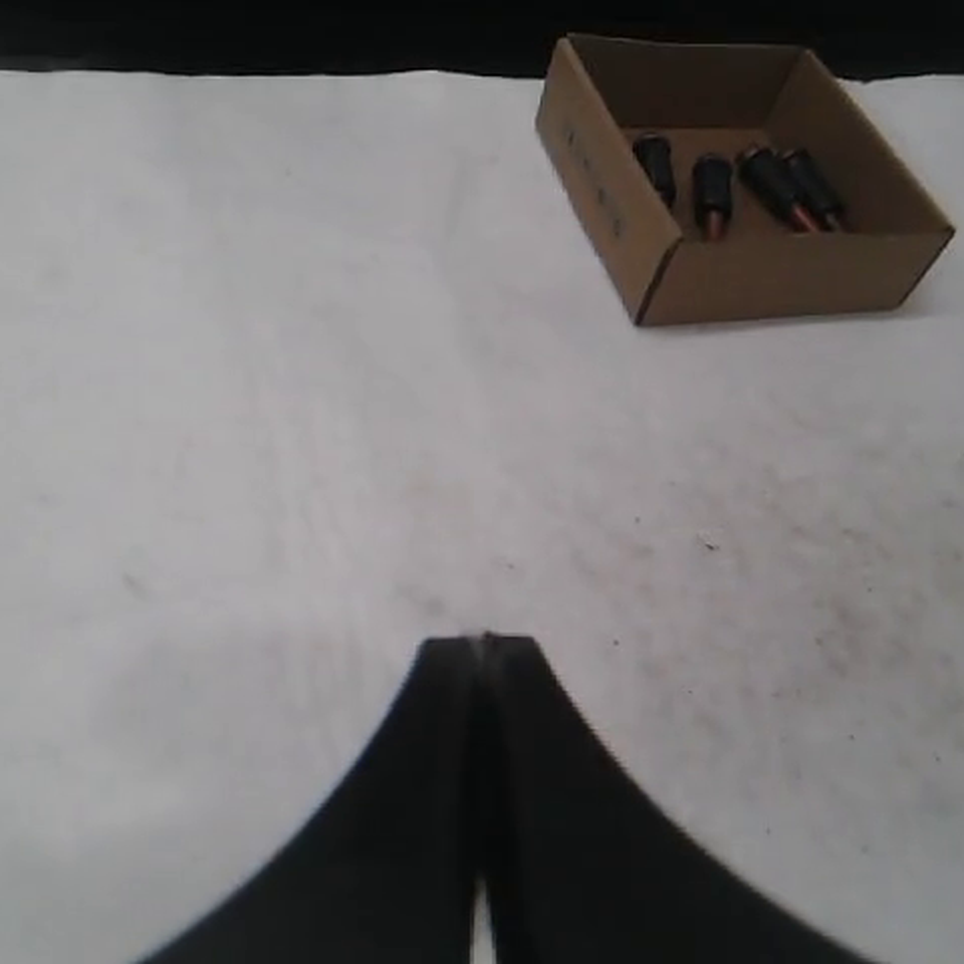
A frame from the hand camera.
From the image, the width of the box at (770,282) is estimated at 16.9 centimetres.
